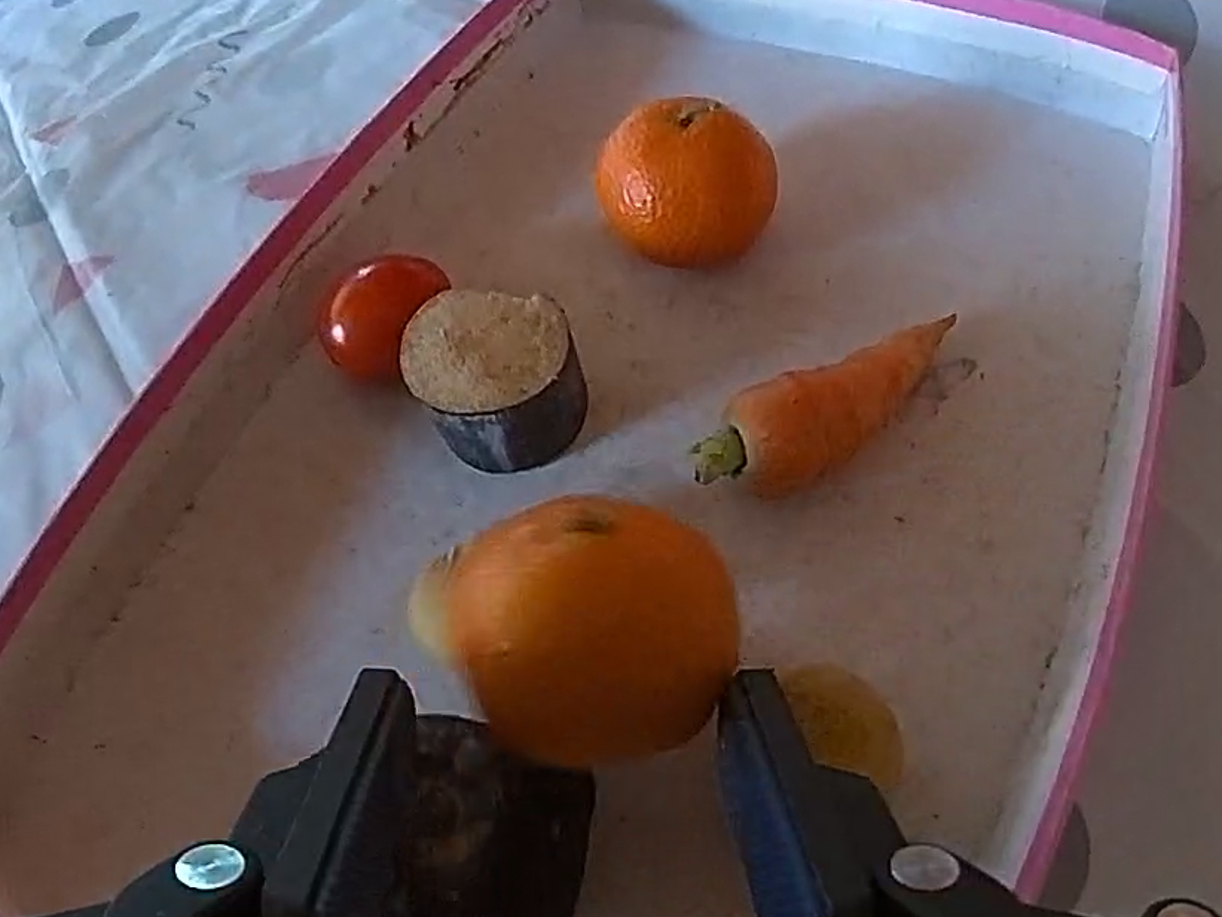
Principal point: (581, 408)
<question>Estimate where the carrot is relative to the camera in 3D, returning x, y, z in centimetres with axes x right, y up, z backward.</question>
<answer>[4.1, 0.4, -15.9]</answer>
